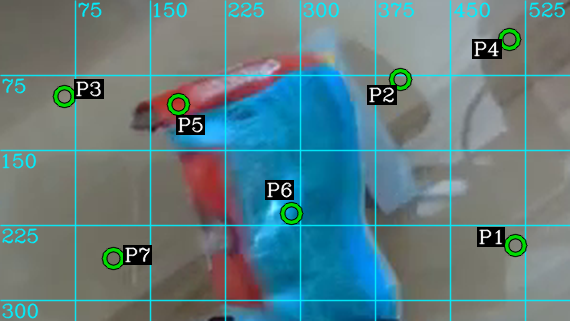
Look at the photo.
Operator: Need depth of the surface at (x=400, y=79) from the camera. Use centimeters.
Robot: approx. 14 cm
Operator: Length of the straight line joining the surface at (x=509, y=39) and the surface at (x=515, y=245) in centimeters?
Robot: approx. 4 cm
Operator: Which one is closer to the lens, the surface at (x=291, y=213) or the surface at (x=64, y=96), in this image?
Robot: the surface at (x=291, y=213)
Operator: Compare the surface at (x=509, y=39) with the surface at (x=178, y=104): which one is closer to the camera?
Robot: the surface at (x=178, y=104)
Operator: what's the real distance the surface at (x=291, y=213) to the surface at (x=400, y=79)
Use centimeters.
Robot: approx. 5 cm
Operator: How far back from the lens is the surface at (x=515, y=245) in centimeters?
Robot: approx. 14 cm
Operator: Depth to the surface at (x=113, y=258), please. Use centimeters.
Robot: approx. 13 cm
